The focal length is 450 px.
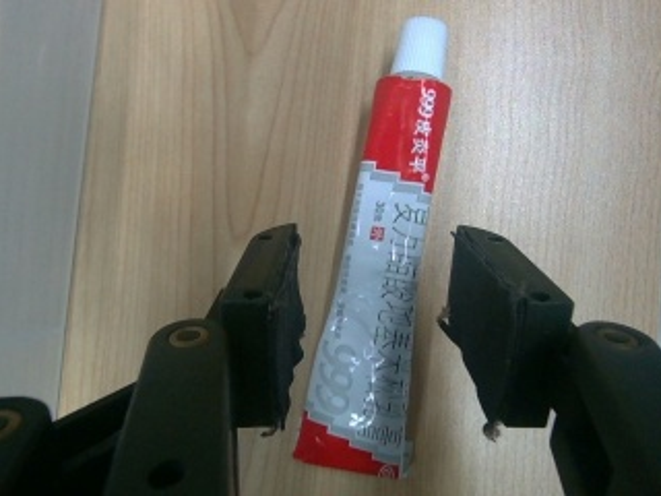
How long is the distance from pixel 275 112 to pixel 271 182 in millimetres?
22

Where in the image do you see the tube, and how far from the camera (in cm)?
(376, 290), 12.2 cm

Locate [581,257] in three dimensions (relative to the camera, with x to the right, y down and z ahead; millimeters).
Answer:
(74, 3, 132)

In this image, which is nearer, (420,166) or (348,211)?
(420,166)

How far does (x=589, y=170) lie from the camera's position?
0.132m

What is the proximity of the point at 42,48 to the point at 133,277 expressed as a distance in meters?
0.083

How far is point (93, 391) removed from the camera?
0.469 ft

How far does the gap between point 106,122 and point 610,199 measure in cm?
15.9

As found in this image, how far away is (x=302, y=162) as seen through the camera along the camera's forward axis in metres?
0.140

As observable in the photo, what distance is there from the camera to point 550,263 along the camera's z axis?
132 millimetres

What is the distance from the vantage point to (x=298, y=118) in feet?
0.464

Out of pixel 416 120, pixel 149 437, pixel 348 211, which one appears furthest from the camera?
pixel 348 211

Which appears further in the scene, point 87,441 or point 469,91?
point 469,91

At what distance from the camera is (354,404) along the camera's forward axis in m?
0.124

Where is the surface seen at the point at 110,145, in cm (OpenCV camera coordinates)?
(-7.2, -3.3, 14.6)

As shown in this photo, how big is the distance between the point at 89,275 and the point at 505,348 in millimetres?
128

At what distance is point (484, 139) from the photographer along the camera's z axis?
136 mm

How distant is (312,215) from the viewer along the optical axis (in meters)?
0.140
